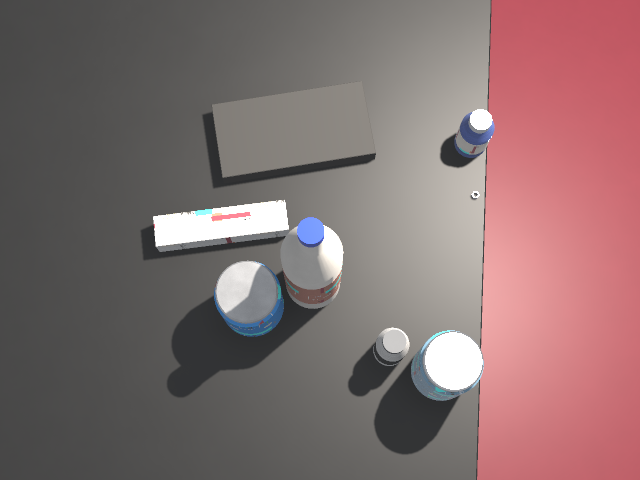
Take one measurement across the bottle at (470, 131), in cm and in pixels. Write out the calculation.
True size ≈ 4.4 cm
Edges: (460, 126), (489, 140)
Apparent size = √((489 − 460)² + (140 − 126)²) = 32 px
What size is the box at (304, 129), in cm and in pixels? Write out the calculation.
True size ≈ 21.8 cm
Edges: (217, 144), (369, 119)
Apparent size = √((369 − 217)² + (144 − 119)²) = 154 px
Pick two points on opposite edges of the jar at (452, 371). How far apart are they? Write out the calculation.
True size ≈ 7.8 cm
Edges: (424, 344), (470, 389)
Apparent size = √((470 − 424)² + (389 − 344)²) = 64 px
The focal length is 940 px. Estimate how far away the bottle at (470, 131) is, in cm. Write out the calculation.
Depth = focal length × true size ÷ apparent size = 940 × 4.4 ÷ 32 = 129.2 cm
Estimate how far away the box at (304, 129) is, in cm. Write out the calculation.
Depth = focal length × true size ÷ apparent size = 940 × 21.8 ÷ 154 = 133.1 cm
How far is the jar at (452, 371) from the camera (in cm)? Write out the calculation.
Depth = focal length × true size ÷ apparent size = 940 × 7.8 ÷ 64 = 114.6 cm
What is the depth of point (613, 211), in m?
2.189
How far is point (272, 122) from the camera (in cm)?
134.1
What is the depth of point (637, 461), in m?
2.060
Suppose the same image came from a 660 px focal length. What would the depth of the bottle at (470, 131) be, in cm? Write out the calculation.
Depth = focal length × true size ÷ apparent size = 660 × 4.4 ÷ 32 = 90.8 cm
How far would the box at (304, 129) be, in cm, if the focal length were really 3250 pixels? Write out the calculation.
Depth = focal length × true size ÷ apparent size = 3250 × 21.8 ÷ 154 = 460.1 cm
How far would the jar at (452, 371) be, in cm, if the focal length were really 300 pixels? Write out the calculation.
Depth = focal length × true size ÷ apparent size = 300 × 7.8 ÷ 64 = 36.6 cm
